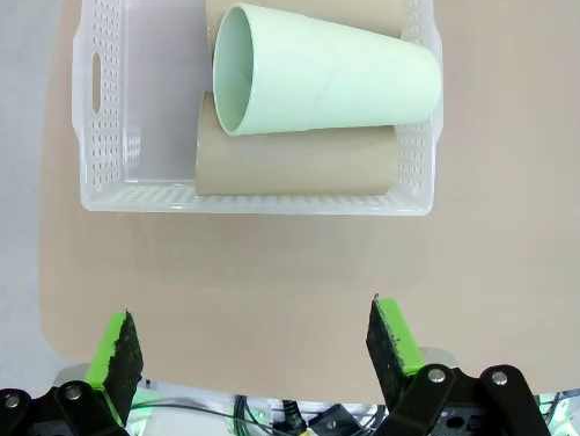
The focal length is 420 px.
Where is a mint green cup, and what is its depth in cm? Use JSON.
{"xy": [292, 72], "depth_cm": 25.4}
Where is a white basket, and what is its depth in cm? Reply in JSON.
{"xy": [142, 15], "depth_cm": 37.8}
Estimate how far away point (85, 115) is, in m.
0.335
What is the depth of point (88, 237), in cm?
41.2
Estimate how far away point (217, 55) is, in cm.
29.3
